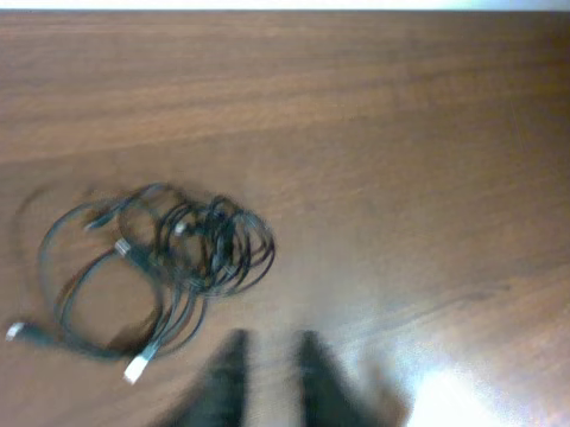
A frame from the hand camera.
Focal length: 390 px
### Compute the norm of the vector from the spot at pixel (348, 210) to the spot at pixel (267, 113). [metres]
0.149

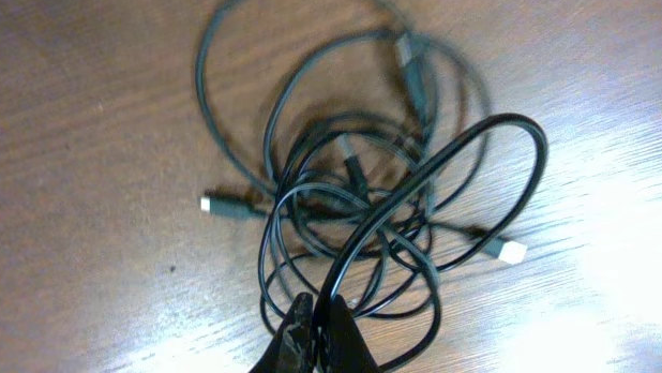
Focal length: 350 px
### Compute the norm of the vector from the spot at pixel (148, 270) to the spot at pixel (422, 319). [metres]
0.192

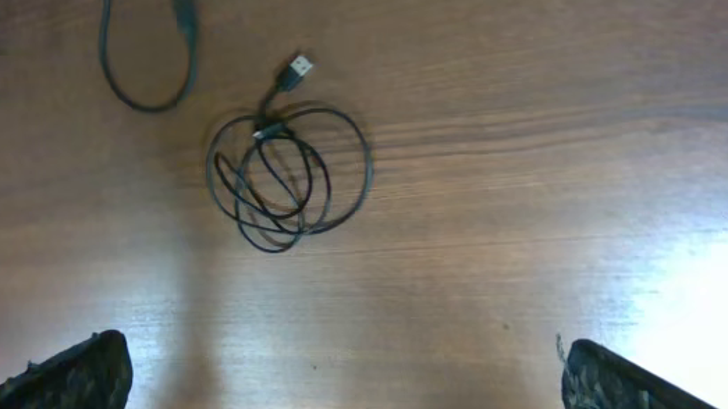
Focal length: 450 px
### Compute the norm of the vector from the spot at pixel (476, 248) to the spot at pixel (345, 391). [metres]
0.195

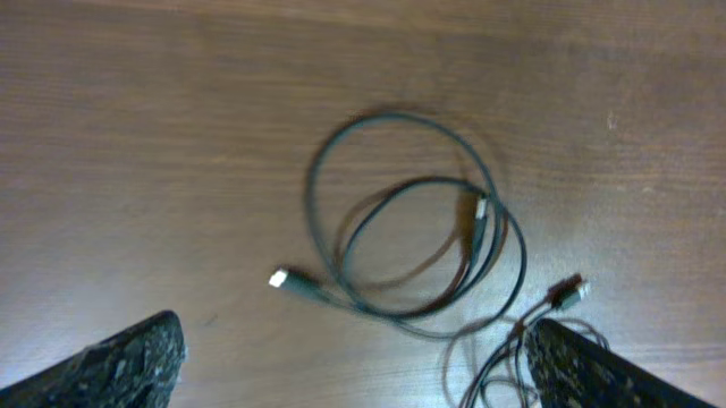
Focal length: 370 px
### Compute the norm of the vector from the spot at pixel (303, 207) to the spot at pixel (427, 248). [metres]
0.093

